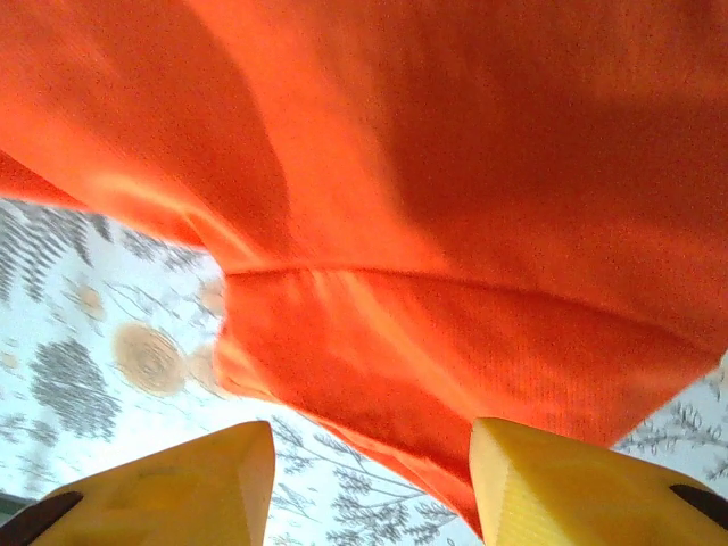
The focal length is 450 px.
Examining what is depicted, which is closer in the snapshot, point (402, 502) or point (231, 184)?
point (231, 184)

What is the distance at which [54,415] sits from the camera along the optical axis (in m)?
0.250

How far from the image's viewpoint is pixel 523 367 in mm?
141

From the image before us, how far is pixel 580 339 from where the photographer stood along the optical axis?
0.472 ft

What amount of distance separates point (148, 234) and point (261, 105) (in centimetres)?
8.9

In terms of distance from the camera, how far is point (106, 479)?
0.068 meters

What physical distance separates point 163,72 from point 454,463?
0.177 metres

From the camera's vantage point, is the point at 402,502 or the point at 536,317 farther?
the point at 402,502

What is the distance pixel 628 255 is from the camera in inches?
5.55

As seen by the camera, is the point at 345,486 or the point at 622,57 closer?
the point at 622,57

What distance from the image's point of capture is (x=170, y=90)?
14.0 centimetres

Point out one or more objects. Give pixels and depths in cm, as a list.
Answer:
- shirt [432,341]: 15.5 cm

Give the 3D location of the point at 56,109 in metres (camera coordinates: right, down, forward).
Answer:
(-0.101, -0.053, 0.143)

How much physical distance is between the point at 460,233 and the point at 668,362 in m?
0.076

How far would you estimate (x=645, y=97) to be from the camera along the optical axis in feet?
0.424

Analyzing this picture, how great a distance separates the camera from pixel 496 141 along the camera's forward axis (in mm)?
138

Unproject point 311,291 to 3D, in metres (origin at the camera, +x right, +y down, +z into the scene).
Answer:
(-0.021, 0.007, 0.168)
